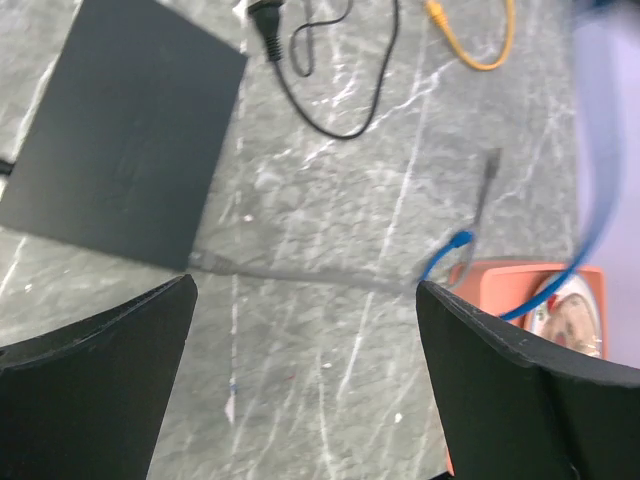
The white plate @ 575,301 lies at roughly 21 inches from the camera.
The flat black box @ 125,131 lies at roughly 9 inches from the camera.
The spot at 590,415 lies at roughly 2 inches from the camera.
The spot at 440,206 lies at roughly 17 inches from the camera.
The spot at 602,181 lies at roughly 25 inches from the camera.
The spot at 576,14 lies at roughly 27 inches from the camera.
